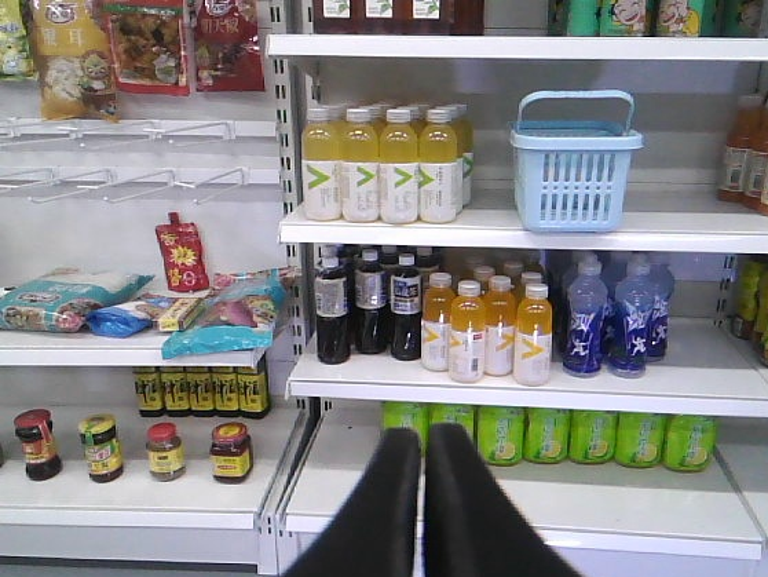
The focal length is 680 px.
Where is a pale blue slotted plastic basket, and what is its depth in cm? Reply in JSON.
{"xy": [570, 161], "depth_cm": 104.6}
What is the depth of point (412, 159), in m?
1.112
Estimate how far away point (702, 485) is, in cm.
139.3
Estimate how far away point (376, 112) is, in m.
1.147
